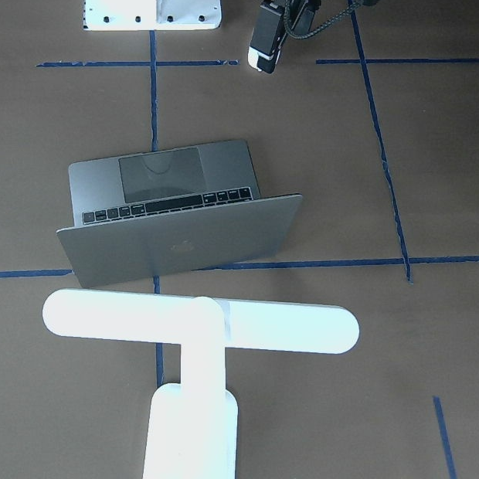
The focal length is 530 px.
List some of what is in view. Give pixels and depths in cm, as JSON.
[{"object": "white desk lamp", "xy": [191, 422], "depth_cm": 42.3}]
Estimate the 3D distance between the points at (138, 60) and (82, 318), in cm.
65.7
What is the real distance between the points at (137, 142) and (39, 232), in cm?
22.6
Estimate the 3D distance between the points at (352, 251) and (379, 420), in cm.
25.3
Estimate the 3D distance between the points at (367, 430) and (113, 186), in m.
0.530
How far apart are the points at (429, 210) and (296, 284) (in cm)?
26.9
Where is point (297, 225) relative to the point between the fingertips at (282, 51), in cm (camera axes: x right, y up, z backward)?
5.9, -22.9, -20.3
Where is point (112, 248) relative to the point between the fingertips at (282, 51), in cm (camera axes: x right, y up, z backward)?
-21.7, -25.0, -1.3
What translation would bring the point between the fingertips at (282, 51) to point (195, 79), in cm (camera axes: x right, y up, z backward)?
-10.9, 3.7, -31.3
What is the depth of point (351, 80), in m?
1.008
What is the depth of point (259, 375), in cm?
77.8
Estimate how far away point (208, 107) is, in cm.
96.5
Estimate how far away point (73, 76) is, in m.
0.975
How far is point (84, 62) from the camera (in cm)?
99.5
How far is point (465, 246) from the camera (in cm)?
87.5
